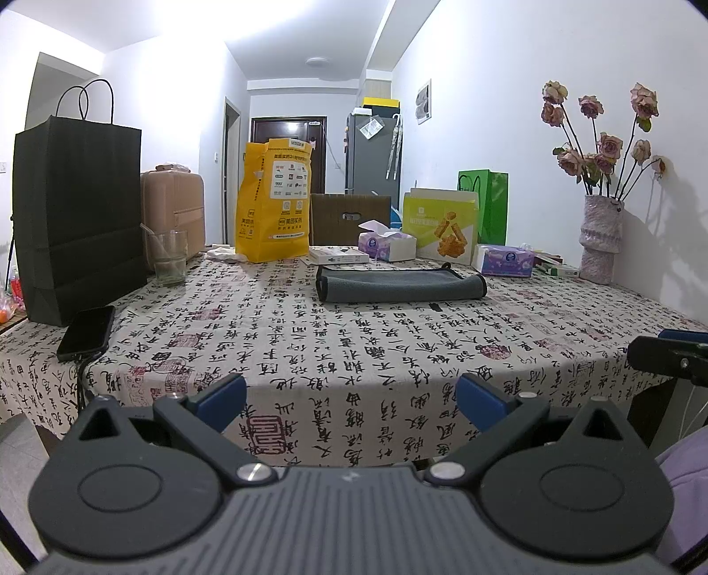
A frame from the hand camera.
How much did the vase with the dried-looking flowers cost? I can't tell its price from a photo.
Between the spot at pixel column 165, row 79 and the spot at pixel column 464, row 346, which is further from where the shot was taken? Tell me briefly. the spot at pixel column 165, row 79
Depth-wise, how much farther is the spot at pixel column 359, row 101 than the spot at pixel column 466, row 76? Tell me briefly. Roughly 240.7 cm.
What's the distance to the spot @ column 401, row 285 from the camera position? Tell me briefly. 53.8 cm from the camera.
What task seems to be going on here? Possibly folding or rolling the dark grey item
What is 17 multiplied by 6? 17 multiplied by 6 is 102.
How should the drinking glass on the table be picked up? Gently, keeping it upright
